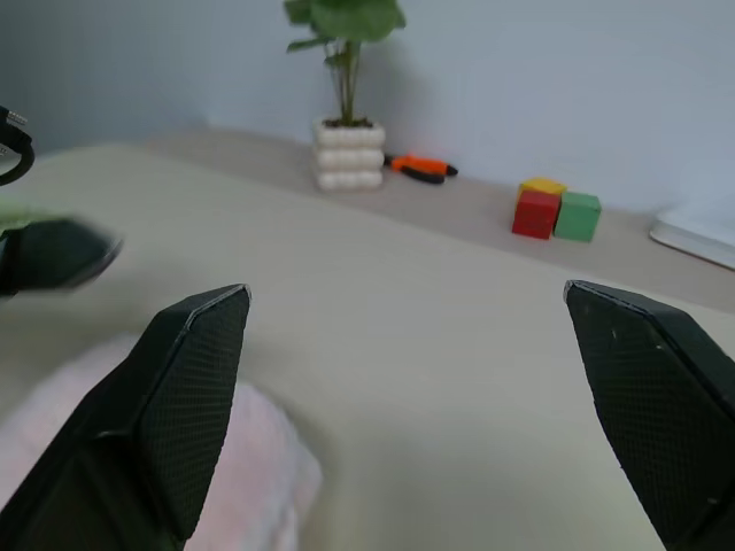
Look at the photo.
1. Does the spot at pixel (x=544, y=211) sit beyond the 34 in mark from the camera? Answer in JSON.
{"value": false}
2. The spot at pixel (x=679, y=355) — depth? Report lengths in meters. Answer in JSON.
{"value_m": 0.07}
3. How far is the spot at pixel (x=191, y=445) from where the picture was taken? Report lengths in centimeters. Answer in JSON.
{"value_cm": 7}
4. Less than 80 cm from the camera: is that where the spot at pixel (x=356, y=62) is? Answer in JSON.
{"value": true}
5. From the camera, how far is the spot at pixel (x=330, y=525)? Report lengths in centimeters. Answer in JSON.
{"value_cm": 19}
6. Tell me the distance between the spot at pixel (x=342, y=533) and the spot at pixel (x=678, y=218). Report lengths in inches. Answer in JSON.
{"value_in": 19}
